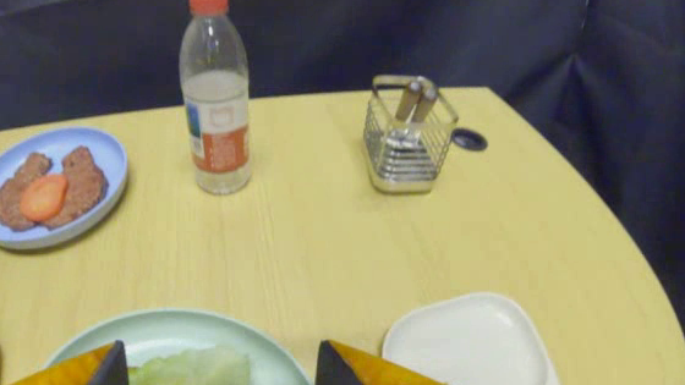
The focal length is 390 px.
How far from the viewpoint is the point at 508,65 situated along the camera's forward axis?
83.4 cm

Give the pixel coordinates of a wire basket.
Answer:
[407,136]

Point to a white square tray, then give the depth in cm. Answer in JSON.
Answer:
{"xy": [472, 347], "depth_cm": 29.4}

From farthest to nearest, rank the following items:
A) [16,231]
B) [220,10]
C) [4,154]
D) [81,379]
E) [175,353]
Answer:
[4,154] > [16,231] > [220,10] > [175,353] > [81,379]

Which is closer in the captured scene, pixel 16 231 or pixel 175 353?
pixel 175 353

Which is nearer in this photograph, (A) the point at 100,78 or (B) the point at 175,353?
(B) the point at 175,353

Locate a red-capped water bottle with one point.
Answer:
(215, 93)

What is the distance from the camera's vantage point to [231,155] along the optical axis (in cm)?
37.5

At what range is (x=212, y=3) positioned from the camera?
26.6 centimetres

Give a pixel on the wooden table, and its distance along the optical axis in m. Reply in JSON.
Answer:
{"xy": [313, 246], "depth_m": 0.373}

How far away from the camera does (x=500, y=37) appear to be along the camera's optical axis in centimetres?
77.1

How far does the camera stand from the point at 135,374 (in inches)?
8.65

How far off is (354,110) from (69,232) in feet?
1.390

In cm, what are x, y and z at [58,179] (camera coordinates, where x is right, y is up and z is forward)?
(-30.9, 1.5, 35.1)

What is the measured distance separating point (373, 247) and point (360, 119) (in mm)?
249

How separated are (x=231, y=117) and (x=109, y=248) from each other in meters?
0.189

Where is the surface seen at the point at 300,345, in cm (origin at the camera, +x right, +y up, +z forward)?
(-2.6, -13.6, 28.5)

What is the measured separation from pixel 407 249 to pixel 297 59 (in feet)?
1.524

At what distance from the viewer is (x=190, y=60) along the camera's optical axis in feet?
0.980

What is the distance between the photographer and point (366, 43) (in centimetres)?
69.7

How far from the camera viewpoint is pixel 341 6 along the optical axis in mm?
626
